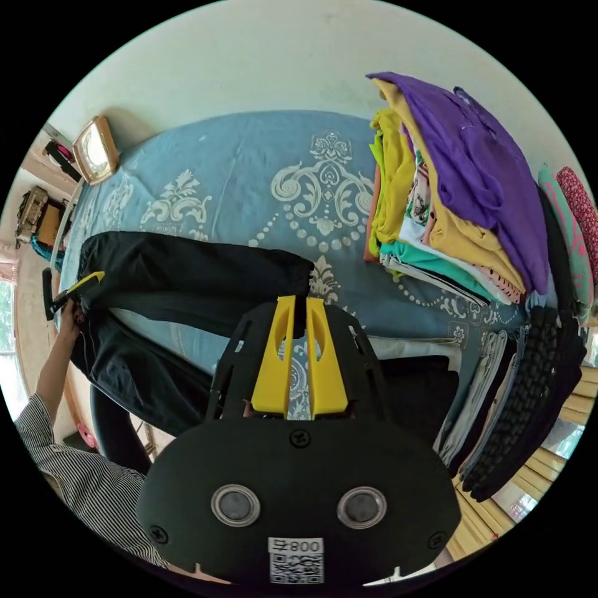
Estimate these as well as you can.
Operator: Please compute the straight-line distance between the surface at <280, 255> and the surface at <194, 202>. Answer in cm. Write numbers in words.
Robot: Twenty-five centimetres
Operator: Tell me the distance from the viewpoint to the surface at <313, 253>. Answer in cm. Write numbers in words.
Robot: Twenty-nine centimetres
Operator: How far into the scene is the surface at <194, 202>, counting from the camera, in cm? Write numbers in words.
Robot: Thirty centimetres
Operator: Tell me the distance from the camera to the surface at <423, 247>. Answer in cm. Write numbers in words.
Robot: Fifteen centimetres
Operator: What's the distance from my viewpoint to the surface at <211, 240>, in cm? Write numbers in words.
Robot: Thirty centimetres
Operator: what is distance between the surface at <423, 247> and the surface at <313, 253>
Answer in cm. Write numbers in words.
Robot: Eighteen centimetres
Operator: Tell me the distance from the camera to the surface at <321, 266>. Answer in cm. Write numbers in words.
Robot: Twenty-nine centimetres
